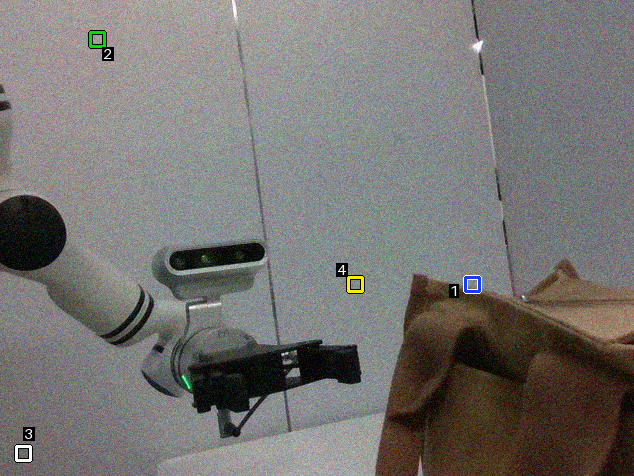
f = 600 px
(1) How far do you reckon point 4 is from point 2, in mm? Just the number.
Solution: 523
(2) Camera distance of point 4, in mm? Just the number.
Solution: 955
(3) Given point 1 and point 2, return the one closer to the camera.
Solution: point 2
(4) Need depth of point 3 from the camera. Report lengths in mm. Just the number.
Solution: 814
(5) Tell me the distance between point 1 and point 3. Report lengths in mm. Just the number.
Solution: 717
